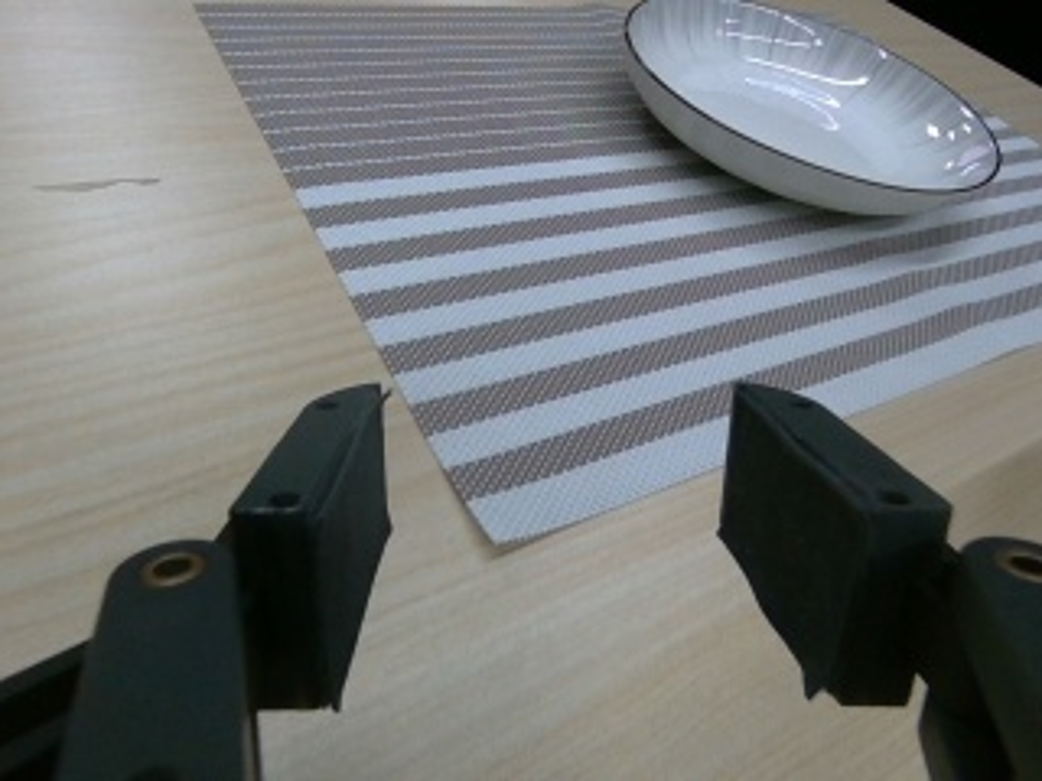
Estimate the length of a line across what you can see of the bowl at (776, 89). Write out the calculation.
Actual size ≈ 17.4 cm
Opposite edges: (626, 37), (988, 182)
Apparent size = √((988 - 626)² + (182 - 37)²) = 390 px
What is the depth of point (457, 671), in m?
0.150
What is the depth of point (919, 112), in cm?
36.0
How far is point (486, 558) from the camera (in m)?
0.168
